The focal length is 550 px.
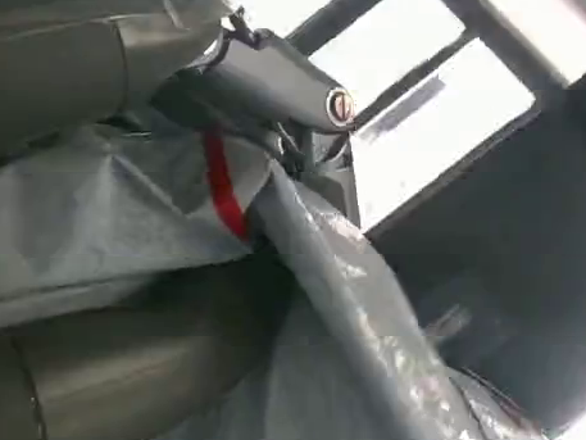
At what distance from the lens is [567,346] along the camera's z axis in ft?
1.009

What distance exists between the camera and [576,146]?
0.317 m

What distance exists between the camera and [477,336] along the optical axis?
318mm

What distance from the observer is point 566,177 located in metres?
0.317

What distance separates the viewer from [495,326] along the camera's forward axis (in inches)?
12.46

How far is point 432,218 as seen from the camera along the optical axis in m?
0.333

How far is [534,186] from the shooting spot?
12.62 inches

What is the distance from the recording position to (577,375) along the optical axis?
12.01 inches

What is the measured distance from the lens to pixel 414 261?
332 millimetres
